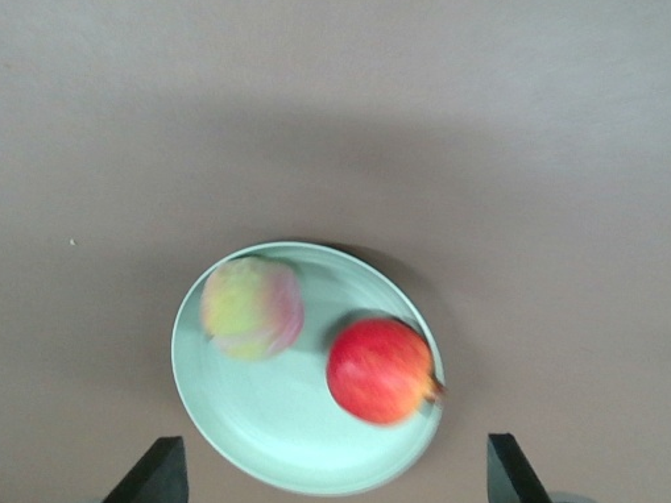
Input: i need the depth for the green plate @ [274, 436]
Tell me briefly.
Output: About 45.9 cm.
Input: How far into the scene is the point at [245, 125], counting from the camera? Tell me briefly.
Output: About 40.3 cm.
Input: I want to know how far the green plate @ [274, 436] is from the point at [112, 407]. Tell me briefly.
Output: Somewhere around 17.4 cm.
